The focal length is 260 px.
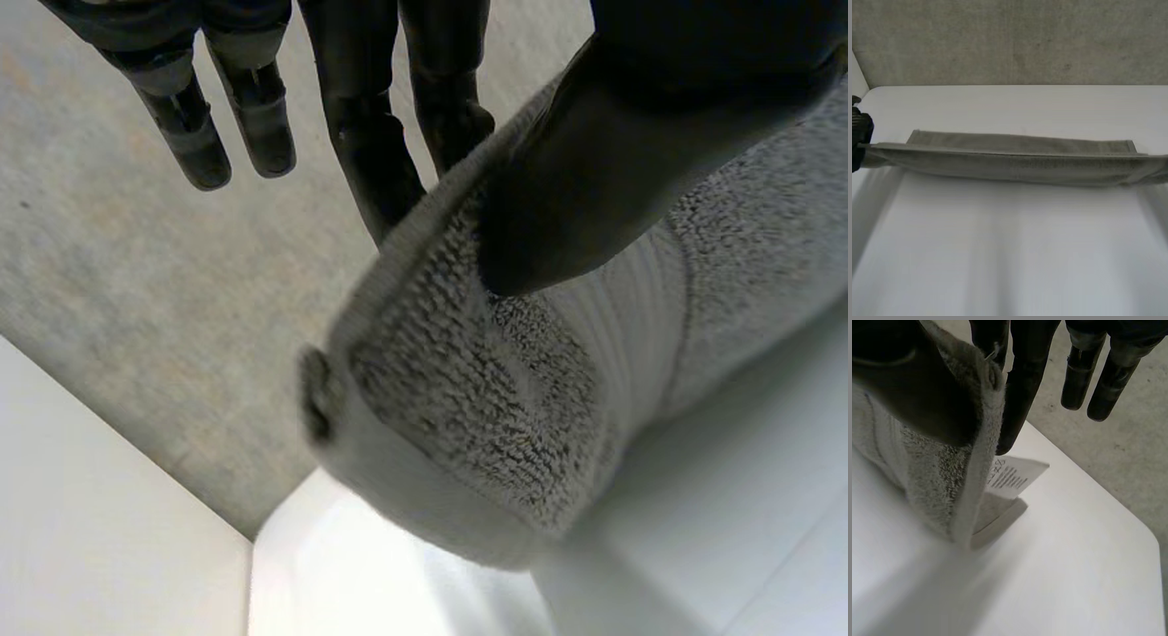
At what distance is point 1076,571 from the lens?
0.416m

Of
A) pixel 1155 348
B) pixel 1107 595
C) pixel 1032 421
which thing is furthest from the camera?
pixel 1032 421

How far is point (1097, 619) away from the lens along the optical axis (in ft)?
1.215

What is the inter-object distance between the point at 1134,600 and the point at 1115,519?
209 millimetres

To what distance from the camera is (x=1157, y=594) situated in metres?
0.499

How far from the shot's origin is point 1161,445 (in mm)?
634

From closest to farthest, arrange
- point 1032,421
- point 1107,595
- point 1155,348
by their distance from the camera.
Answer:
point 1107,595
point 1155,348
point 1032,421

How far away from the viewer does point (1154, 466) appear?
655mm

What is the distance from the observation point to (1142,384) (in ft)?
2.008

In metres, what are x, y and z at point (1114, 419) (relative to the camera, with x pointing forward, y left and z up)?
(0.661, -0.261, 0.148)

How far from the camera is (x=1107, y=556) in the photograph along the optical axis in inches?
19.39

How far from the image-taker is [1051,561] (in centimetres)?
40.0

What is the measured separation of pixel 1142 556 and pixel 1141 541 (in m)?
0.056

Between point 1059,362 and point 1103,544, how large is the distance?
1.522 ft

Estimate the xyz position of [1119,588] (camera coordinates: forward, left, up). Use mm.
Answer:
(445, -183, -187)

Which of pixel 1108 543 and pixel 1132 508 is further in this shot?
pixel 1132 508

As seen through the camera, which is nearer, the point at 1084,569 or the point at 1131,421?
the point at 1084,569

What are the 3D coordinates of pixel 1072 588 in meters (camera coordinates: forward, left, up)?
(0.384, -0.092, -0.163)

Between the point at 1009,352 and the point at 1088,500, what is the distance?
45.7 cm

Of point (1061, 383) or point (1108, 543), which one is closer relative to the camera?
point (1108, 543)

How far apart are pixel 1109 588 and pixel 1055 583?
118mm

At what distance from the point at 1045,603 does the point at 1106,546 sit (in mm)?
227

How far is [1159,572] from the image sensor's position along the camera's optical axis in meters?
0.564
